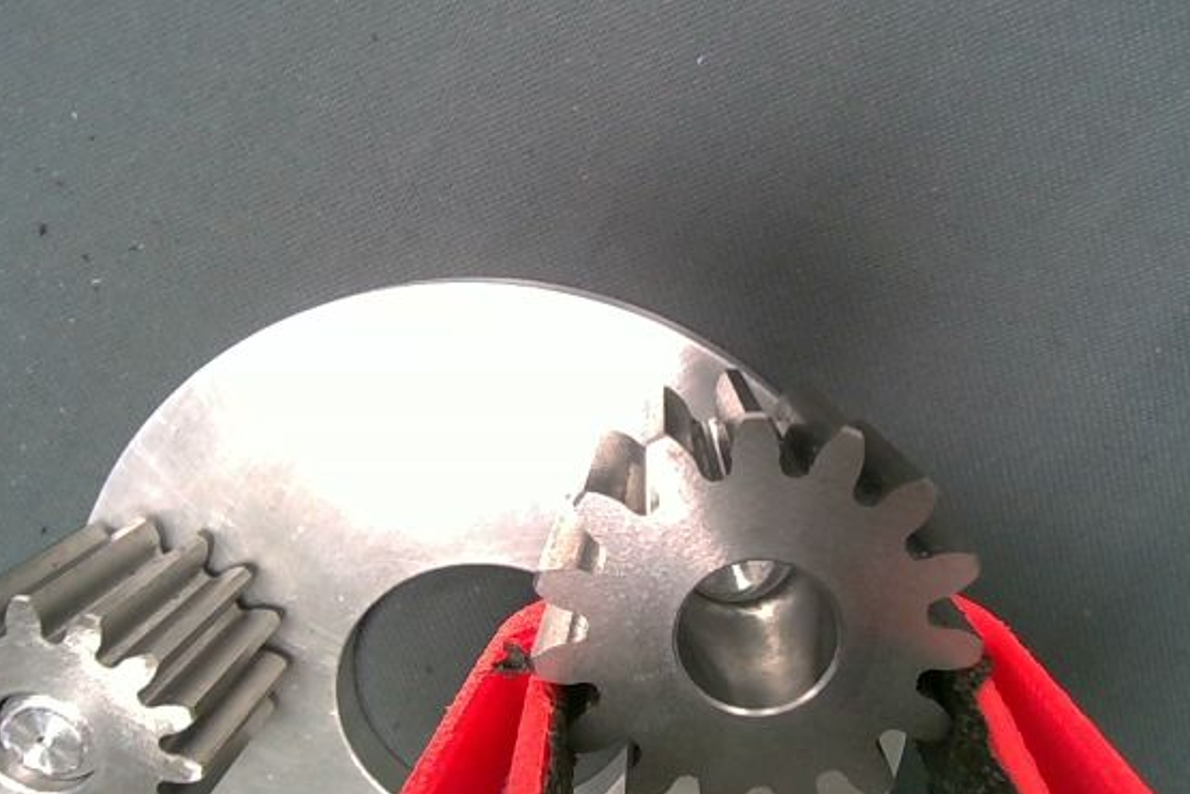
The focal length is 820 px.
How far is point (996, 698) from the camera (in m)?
0.07
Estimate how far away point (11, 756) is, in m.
0.11
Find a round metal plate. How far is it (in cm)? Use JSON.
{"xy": [399, 433], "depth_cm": 12.4}
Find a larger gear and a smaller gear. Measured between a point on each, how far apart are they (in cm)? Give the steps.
Larger gear: at (741, 583), depth ≈ 9.2 cm
Smaller gear: at (129, 673), depth ≈ 10.5 cm
Offset in the image plane ≈ 7.9 cm
Depth offset = 10.5 − 9.2 = 1.3 cm
Straight-line distance = √(offset in the image plane² + depth offset²) = √(7.9² + 1.3²) = 8.0 cm
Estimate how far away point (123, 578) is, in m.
0.12
